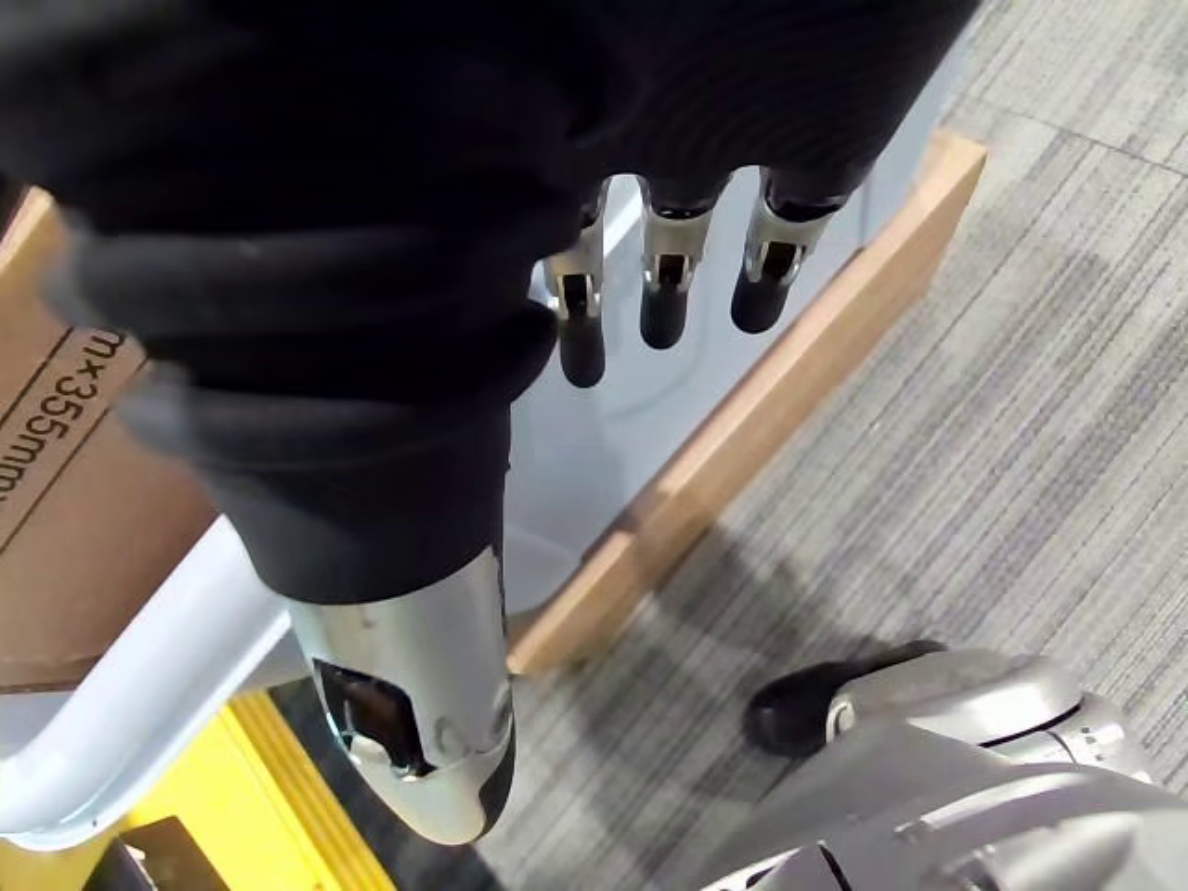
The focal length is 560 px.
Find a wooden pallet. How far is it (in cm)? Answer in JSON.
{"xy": [741, 446], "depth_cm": 48.9}
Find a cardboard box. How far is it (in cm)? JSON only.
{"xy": [54, 502], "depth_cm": 12.7}
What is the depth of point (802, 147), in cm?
6.4
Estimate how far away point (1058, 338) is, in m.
0.527
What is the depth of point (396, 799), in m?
0.085
